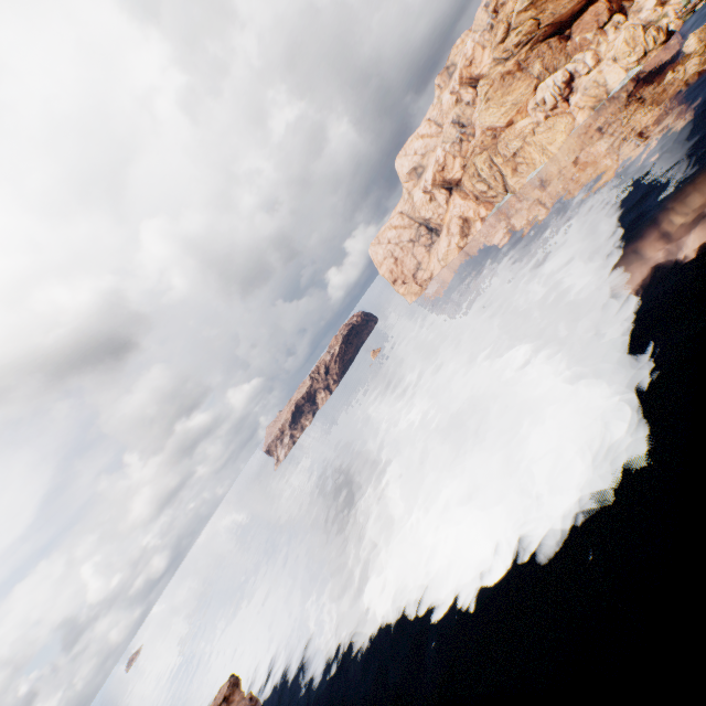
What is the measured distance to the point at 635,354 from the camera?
33906mm

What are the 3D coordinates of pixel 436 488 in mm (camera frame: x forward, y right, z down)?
(49312, 11635, 18877)

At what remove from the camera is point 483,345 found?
208 feet

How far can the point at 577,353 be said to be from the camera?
135ft

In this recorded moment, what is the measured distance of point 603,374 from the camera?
1410 inches

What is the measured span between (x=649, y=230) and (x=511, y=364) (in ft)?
75.3

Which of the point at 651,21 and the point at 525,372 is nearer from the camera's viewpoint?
the point at 525,372

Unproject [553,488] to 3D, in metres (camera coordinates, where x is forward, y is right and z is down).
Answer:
(32.88, 18.65, 12.58)

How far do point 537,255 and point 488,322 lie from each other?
15594 mm

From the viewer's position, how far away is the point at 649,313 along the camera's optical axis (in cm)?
3547

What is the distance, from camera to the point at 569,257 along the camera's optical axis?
56.1m

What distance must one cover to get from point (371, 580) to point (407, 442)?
24.0 metres

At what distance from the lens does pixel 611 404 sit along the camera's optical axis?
32875 mm

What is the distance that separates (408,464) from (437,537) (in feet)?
60.0

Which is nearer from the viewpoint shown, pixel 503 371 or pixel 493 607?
pixel 493 607

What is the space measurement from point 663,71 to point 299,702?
122883 mm

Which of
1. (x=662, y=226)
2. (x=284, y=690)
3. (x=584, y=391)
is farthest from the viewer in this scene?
(x=284, y=690)

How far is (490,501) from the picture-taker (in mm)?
38812

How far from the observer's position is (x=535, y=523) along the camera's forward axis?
1268 inches

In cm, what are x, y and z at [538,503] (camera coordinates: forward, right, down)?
(3319, 1748, 1416)

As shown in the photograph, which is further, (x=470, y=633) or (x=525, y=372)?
(x=525, y=372)

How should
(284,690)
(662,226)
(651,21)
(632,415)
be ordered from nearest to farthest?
(632,415) < (662,226) < (284,690) < (651,21)

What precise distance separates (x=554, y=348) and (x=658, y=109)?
2006 inches
